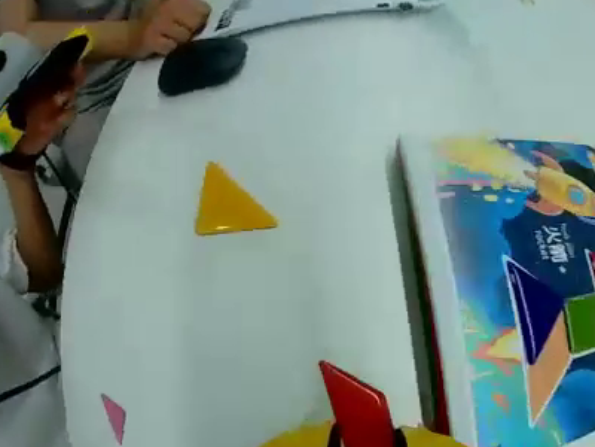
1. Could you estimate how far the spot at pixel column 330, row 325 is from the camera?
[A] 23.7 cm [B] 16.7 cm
B
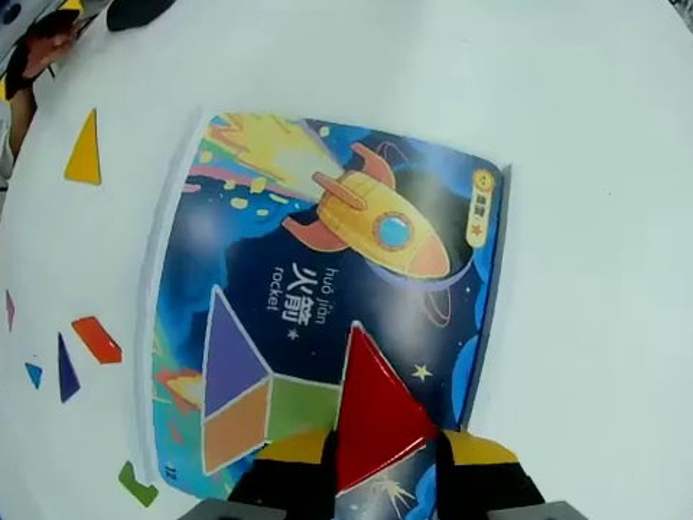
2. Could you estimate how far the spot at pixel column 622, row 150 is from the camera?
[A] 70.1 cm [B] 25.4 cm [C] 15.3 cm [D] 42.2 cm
C
